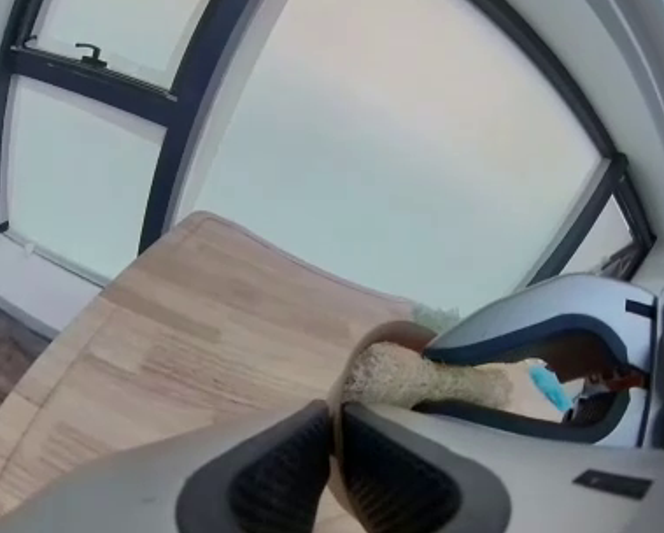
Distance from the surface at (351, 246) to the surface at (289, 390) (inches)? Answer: Around 29.7 in, point to point.
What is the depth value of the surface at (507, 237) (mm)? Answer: Close to 1053 mm.
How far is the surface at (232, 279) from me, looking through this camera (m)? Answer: That's 0.426 m.
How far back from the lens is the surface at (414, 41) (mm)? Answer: About 688 mm.
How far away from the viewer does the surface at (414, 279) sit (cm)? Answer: It's 110.9 cm away.
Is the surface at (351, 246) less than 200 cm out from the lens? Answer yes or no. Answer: yes
